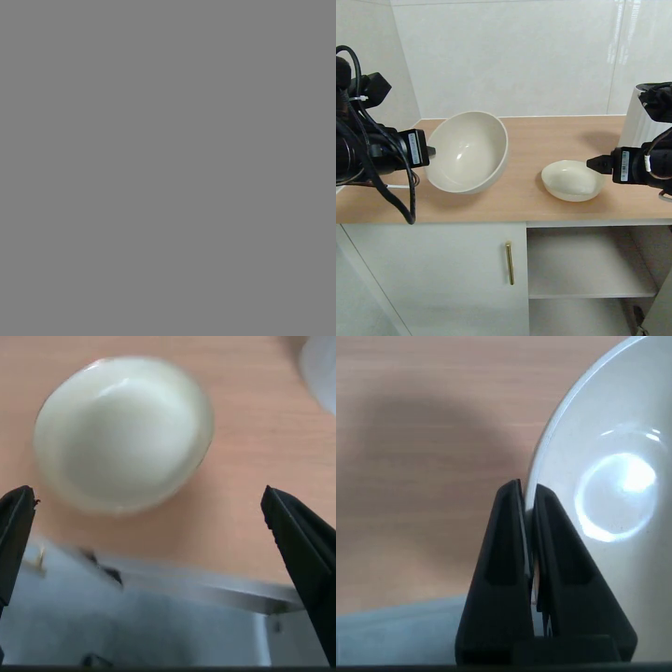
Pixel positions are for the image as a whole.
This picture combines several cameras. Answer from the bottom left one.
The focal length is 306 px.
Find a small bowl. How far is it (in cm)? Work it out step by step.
Pixel: (124, 429)
Edge pixels: (59, 496), (183, 373)
Apparent size = √((183 − 59)² + (496 − 373)²) = 175 px
Real size ≈ 15.1 cm
Depth = focal length × real size / apparent size = 306 × 15.1 / 175 = 26.4 cm
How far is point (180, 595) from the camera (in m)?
0.917
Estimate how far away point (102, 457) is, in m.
0.275
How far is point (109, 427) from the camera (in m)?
0.284
